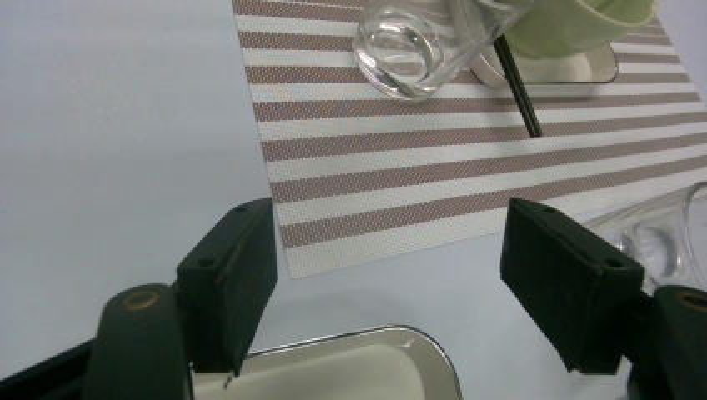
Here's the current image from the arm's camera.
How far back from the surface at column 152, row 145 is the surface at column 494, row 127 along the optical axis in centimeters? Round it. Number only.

9

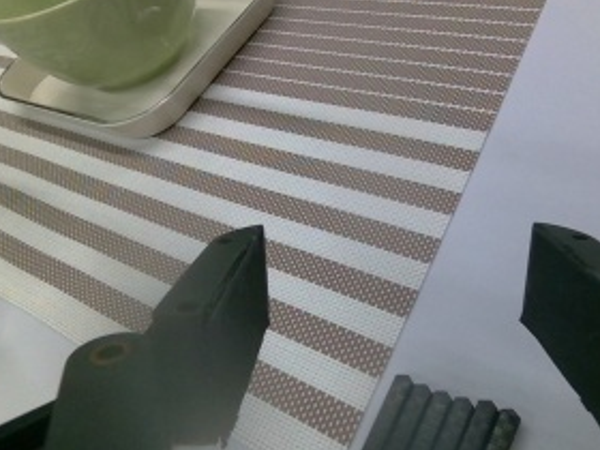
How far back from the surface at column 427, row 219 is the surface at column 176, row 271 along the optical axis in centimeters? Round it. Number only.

3

